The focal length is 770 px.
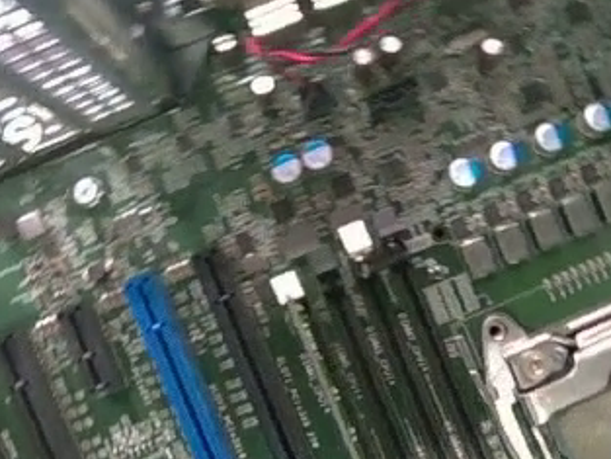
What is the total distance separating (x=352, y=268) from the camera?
219 millimetres

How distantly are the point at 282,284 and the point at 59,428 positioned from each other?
0.262 feet

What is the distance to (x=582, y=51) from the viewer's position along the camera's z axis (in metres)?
0.223

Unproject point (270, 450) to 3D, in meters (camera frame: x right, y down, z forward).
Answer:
(-0.010, 0.063, 0.217)

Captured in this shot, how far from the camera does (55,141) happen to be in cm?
22.3

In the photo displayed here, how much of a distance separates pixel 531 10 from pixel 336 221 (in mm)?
84

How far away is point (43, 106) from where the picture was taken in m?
0.197

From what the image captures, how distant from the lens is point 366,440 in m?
0.215

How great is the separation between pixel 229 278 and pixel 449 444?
0.078 metres

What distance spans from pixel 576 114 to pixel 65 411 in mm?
171

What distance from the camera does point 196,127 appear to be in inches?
9.03

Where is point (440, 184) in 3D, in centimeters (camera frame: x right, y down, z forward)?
(3.9, -1.3, 22.2)

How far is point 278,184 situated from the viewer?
22.6 centimetres

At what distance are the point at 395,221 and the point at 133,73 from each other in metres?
0.075

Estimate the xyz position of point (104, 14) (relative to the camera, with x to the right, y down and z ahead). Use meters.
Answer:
(-0.044, -0.047, 0.178)

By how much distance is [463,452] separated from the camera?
21.2cm

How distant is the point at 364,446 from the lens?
0.214m

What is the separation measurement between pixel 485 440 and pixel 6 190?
0.509 ft
